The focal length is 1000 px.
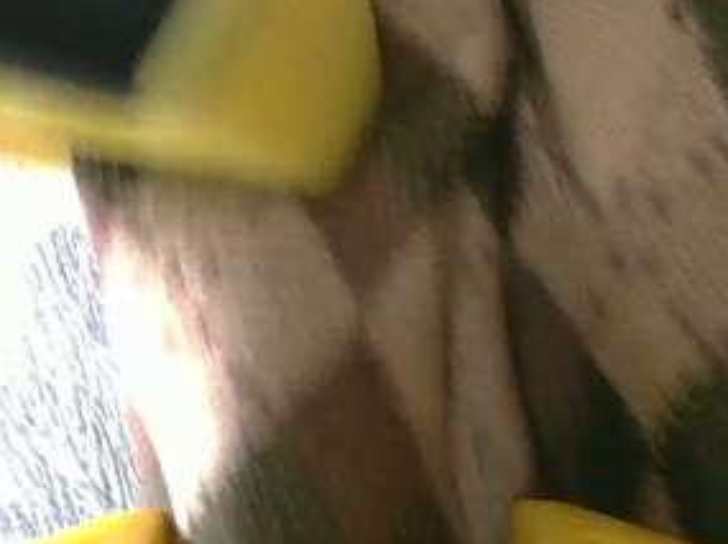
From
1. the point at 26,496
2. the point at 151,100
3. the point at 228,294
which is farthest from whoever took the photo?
the point at 26,496

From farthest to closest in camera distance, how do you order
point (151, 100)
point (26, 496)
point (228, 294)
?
point (26, 496), point (228, 294), point (151, 100)

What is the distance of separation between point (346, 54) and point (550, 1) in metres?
0.02

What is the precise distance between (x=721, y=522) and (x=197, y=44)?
0.199 feet

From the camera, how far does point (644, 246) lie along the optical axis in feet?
0.30

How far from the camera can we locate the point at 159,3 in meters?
0.07

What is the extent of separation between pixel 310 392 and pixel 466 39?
0.122ft

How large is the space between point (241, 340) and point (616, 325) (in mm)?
35

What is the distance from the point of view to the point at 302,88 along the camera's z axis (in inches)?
3.35

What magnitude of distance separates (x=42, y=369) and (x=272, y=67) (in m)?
0.07

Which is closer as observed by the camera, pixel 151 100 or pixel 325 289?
pixel 151 100

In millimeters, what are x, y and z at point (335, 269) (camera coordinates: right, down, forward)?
(-3, 0, 91)

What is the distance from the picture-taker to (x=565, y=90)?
0.10 metres

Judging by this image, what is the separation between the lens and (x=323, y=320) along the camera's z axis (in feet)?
0.29

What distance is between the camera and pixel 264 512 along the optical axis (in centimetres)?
8.8

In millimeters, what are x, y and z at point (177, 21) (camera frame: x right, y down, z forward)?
(-14, -18, 71)

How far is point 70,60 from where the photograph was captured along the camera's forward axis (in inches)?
2.56

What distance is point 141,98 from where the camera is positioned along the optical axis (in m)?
0.07

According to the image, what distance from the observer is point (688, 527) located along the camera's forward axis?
3.62 inches

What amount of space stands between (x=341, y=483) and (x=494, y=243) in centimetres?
2.7

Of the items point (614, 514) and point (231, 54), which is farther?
point (614, 514)

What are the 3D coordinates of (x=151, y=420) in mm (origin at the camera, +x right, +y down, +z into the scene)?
(-20, 14, 94)

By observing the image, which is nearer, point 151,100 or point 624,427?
point 151,100
